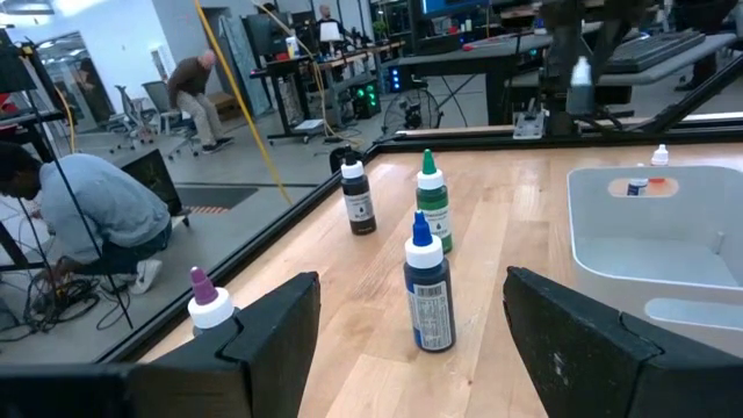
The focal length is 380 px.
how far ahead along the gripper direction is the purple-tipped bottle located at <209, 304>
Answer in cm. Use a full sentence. The gripper's remaining advance to be level with the purple-tipped bottle located at <209, 304> is 12.0 cm.
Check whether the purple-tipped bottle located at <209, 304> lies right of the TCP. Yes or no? No
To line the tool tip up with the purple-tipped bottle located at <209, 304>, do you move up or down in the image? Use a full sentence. Seen from the hand camera, aiming at the purple-tipped bottle located at <209, 304> calls for a shift down.
